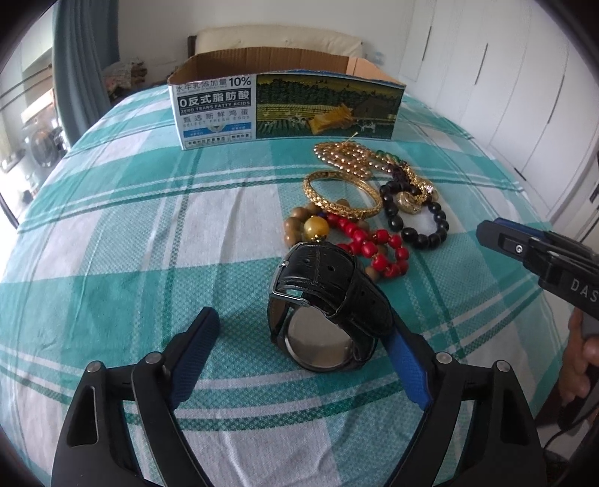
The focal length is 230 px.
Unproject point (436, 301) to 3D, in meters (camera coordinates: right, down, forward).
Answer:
(0.096, 0.037, 0.136)

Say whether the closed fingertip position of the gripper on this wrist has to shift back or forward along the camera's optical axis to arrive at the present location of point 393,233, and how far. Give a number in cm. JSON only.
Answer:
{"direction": "forward", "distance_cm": 4.0}

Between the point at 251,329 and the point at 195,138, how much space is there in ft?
0.694

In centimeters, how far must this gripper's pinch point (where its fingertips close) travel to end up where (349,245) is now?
5.2

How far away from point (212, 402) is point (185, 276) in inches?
3.05

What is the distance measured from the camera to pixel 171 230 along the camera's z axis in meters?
0.153

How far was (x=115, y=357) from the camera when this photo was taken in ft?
0.303

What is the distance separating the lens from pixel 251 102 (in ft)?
0.660

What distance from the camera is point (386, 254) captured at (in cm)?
14.6

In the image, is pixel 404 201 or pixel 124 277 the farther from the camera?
pixel 404 201

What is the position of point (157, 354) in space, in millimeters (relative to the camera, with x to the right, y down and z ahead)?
(-53, 40, 69)

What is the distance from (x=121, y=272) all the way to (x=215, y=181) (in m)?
0.112

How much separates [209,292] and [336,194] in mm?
128

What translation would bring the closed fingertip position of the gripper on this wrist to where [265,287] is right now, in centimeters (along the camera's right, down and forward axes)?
(-1.8, -1.2, 0.3)

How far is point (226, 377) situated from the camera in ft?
0.327

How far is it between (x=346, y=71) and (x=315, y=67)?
6.1cm

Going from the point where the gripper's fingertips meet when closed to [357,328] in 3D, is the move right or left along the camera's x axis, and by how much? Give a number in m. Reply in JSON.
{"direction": "right", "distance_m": 0.020}

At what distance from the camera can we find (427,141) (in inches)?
12.10

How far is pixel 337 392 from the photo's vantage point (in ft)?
0.327

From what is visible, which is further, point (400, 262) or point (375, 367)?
point (400, 262)

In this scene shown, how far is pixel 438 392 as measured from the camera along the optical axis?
5.2 cm

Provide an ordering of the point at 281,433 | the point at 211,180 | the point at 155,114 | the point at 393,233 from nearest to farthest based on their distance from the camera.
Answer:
the point at 281,433
the point at 393,233
the point at 211,180
the point at 155,114

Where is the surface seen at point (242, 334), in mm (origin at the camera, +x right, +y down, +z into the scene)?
(-30, 46, 115)

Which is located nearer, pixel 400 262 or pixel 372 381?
pixel 372 381

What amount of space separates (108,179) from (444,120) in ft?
2.218

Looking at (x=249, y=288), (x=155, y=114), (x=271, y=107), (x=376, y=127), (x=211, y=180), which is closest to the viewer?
(x=249, y=288)

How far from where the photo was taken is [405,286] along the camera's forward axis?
142mm
